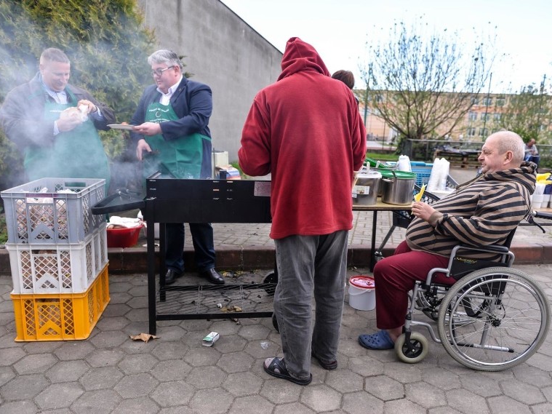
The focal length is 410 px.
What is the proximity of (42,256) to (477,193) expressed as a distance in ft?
9.11

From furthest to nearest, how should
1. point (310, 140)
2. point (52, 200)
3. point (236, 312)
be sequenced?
point (236, 312)
point (52, 200)
point (310, 140)

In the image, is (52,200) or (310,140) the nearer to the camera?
(310,140)

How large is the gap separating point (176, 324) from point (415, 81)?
1622cm

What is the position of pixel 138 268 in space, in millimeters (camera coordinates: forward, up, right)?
(4056, -604, -1343)

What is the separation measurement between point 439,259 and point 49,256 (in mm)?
2494

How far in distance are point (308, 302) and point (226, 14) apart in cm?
1150

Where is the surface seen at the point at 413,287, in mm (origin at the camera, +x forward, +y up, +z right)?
(2630, -515, 877)

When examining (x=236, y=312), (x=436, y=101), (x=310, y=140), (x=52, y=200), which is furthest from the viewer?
(x=436, y=101)

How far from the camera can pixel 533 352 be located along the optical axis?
8.68 ft

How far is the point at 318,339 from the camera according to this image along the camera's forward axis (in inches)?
103

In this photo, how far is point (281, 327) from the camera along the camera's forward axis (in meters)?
2.43

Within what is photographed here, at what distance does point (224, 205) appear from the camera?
2.79 meters

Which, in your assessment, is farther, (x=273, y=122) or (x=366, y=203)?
(x=366, y=203)

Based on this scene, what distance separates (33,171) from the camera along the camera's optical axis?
359cm

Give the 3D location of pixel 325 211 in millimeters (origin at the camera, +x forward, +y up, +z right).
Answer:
(2201, -23, 264)

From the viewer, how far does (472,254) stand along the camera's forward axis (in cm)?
256

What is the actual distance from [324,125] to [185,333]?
1.84 meters

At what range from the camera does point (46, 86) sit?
3.36m

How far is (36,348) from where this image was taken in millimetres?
2730

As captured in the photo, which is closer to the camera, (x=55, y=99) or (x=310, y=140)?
(x=310, y=140)

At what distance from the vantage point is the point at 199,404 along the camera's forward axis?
7.41ft

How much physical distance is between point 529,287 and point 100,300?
3.00 m
